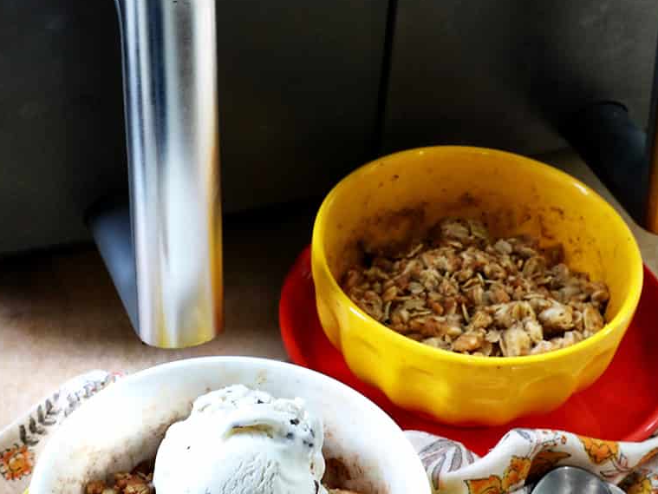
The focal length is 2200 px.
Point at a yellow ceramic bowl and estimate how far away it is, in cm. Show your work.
Position in the image: (504, 210)
Endpoints: (311, 241), (634, 309)
Span in pixels = sqrt((634 - 311)^2 + (309 - 241)^2) = 330 px
Physical span: about 11.7 cm
Distance from the camera = focal length * physical span / span in pixels = 2200 * 11.7 / 330 = 78.0 cm
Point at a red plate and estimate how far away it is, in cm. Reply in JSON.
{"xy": [583, 412], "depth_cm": 77.2}
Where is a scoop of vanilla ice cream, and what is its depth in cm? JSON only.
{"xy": [240, 476], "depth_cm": 65.8}
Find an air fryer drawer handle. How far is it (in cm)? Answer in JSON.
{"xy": [159, 102], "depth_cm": 67.6}
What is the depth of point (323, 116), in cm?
80.0
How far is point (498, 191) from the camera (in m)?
0.813
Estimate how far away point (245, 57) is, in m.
0.766
